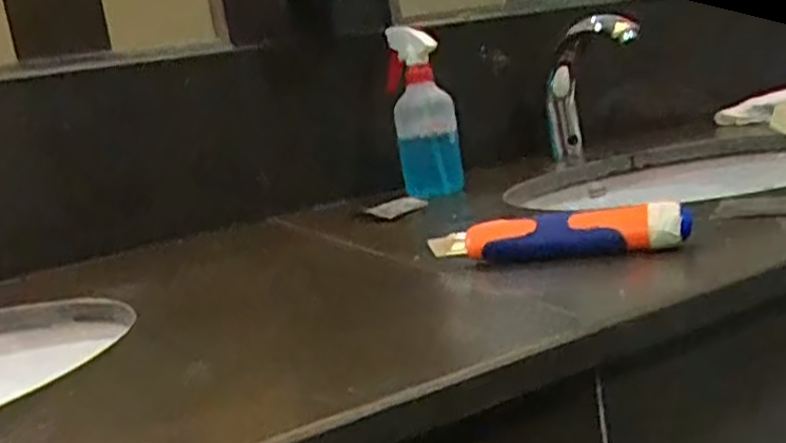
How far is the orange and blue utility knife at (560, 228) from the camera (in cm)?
47.6
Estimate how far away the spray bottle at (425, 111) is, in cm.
81.9
